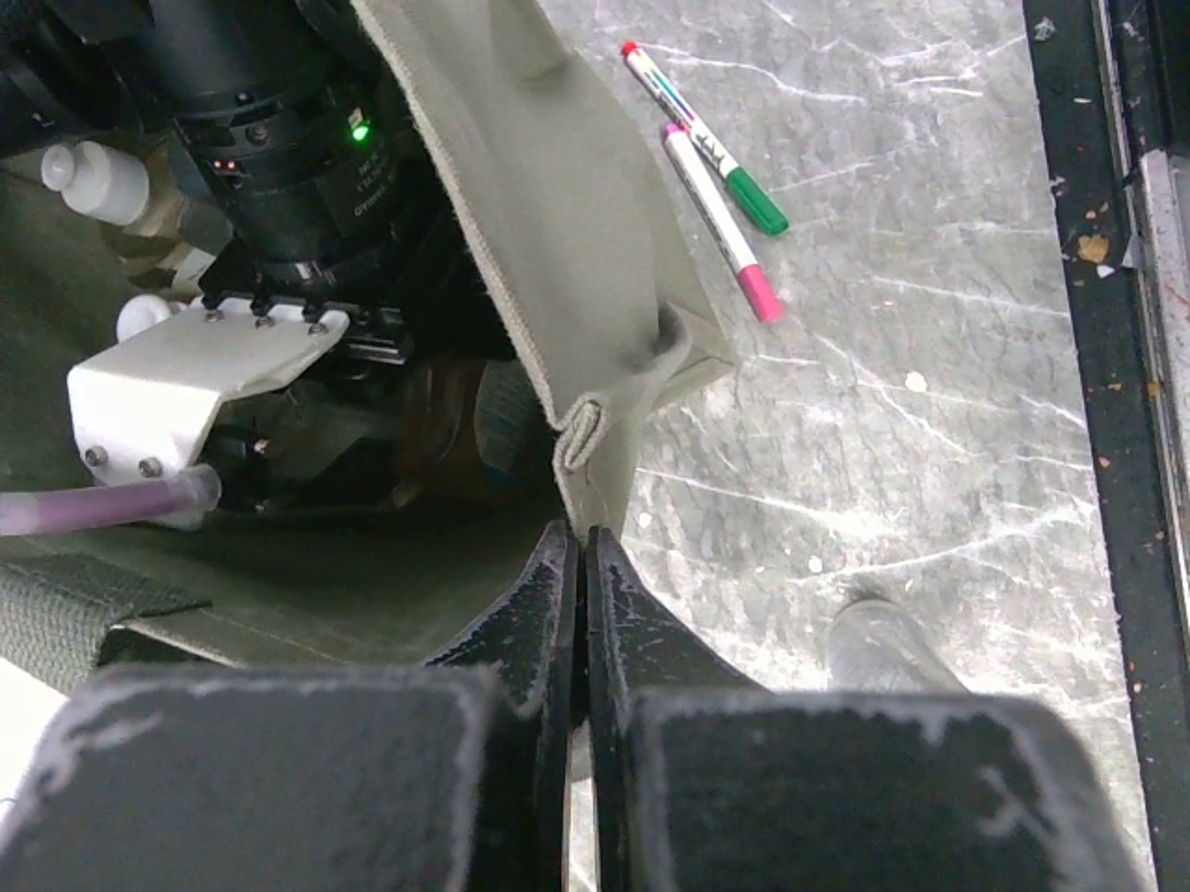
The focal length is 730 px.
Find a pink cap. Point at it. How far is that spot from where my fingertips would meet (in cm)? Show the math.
Where the fingertips would meet: at (599, 543), depth ~ 14.9 cm
Pink cap: at (766, 305), depth ~ 38.3 cm
Ahead = object depth - fingertip depth = 38.3 - 14.9 = 23.4 cm
Right of the fingertips ~ 9.0 cm
Down from the fingertips ~ -9.5 cm
Total distance = sqrt(ahead**2 + right**2 + down**2) = sqrt(23.4**2 + 9.0**2 + (-9.5)**2) = 26.8 cm
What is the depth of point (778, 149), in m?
0.390
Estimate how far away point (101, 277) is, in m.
0.310
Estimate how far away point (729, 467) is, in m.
0.397
